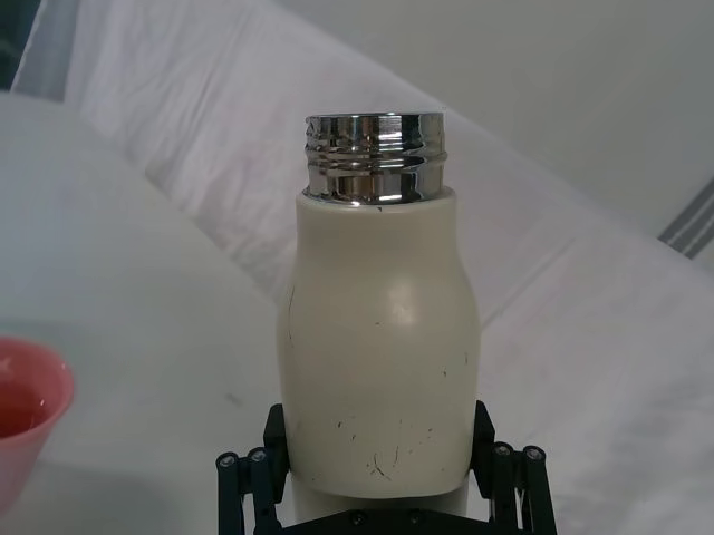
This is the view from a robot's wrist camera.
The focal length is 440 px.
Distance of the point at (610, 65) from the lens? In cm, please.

60.6 cm

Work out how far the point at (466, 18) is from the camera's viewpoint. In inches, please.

26.6 in

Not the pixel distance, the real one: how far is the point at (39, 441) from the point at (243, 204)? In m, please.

0.473 m

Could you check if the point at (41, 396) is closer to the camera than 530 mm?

yep

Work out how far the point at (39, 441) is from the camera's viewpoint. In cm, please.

21.7 cm

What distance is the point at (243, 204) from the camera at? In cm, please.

65.1 cm

